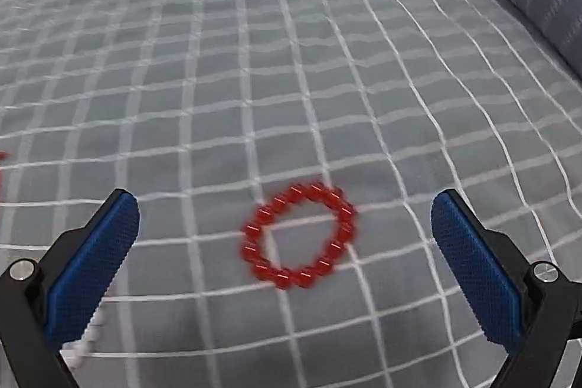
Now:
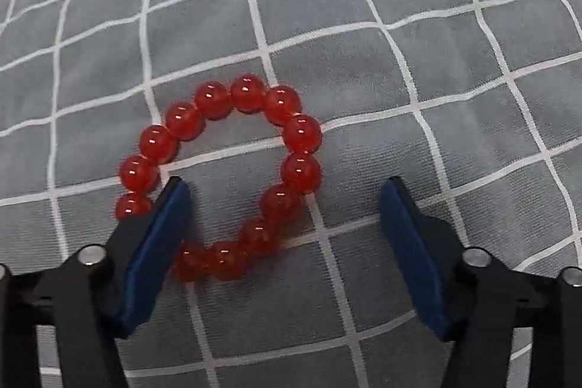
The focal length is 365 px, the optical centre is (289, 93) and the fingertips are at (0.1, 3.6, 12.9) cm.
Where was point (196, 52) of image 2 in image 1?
[285, 164]
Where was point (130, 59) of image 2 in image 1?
[242, 164]
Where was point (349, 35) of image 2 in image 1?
[371, 163]
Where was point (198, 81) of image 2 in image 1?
[288, 182]
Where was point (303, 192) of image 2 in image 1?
[346, 241]
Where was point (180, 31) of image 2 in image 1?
[274, 152]
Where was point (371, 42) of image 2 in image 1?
[383, 167]
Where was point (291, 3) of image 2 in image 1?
[338, 141]
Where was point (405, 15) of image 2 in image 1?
[402, 149]
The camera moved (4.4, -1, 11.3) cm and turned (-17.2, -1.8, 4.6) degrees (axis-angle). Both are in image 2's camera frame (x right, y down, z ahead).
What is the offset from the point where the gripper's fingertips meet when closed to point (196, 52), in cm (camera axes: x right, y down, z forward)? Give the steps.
Same point in image 1: (285, 164)
Lens distortion: small
Without the rotation = (285, 164) rotated by (17.2, 1.8, -4.6) degrees = (298, 53)
Shift in x = 298 − 196 = 102 px
Pixels from centre = 298 − 289 = 9 px
Depth = (focal length × move right − pixels from centre × move ahead) / shift = (365 × 4.4 − 9 × 11.3) / 102 = (1606 − 101.7) / 102 = 1504.3 / 102 = 14.7 cm
Right of the camera = (x − centre x) × depth / focal length = (196 − 289) × 14.7 / 365 = -3.7 cm
Down from the camera = (y − centre y) × depth / focal length = (52 − 93) × 14.7 / 365 = -1.7 cm
From the fingertips = (right, down, depth) − fingertips = (-3.7, -1.7, 14.7) − (0.1, 3.6, 12.9) = (-3.8, -5.3, 1.8) cm
Between the fingers? no
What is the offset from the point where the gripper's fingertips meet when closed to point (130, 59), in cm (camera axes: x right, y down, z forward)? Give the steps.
Same point in image 1: (242, 164)
Lens distortion: too large to triangulate
Depth by eye ≈ 14.5 cm
Right of the camera ≈ -6.8 cm
Down from the camera ≈ -1.5 cm
From the fingertips = (right, down, depth) − fingertips = (-6.8, -1.5, 14.5) − (0.1, 3.6, 12.9) = (-6.9, -5.1, 1.6) cm
Between the fingers? no
